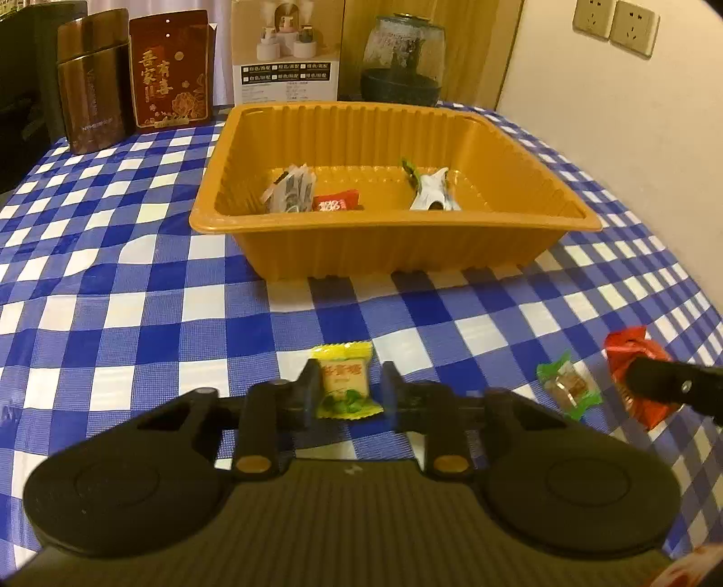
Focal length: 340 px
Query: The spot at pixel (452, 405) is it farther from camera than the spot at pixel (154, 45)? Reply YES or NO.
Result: NO
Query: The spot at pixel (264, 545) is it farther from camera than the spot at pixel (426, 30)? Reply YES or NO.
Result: NO
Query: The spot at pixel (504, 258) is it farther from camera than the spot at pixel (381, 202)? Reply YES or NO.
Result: NO
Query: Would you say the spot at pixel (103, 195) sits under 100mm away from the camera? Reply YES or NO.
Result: NO
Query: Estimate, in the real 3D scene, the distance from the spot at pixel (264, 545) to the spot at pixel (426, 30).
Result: Approximately 529mm.
